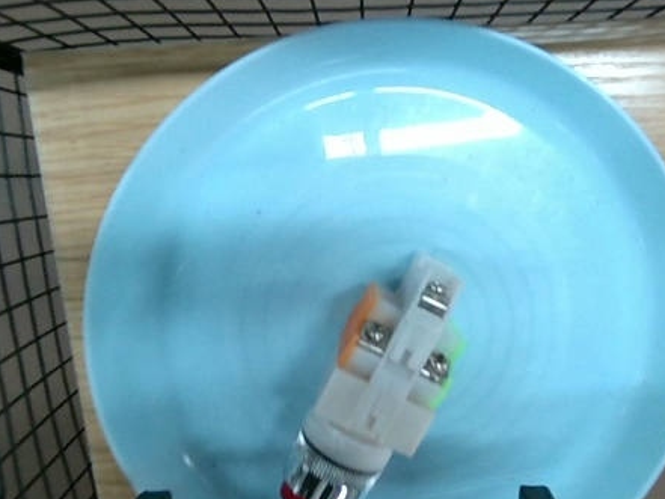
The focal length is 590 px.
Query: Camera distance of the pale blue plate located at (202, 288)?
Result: The camera's distance to the pale blue plate located at (202, 288) comes out to 18.6 cm.
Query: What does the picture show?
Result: A push-button switch with screw terminals and orange and green sides lies on a light blue plate, on a wood-grain surface bordered by black wire mesh.
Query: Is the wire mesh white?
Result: No, the mesh is black.
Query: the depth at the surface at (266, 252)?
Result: Looking through the camera, the surface at (266, 252) is about 18.5 cm away.
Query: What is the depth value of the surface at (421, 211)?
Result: Measured from the camera, the surface at (421, 211) is 18.2 cm away.
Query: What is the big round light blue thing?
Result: A plate.
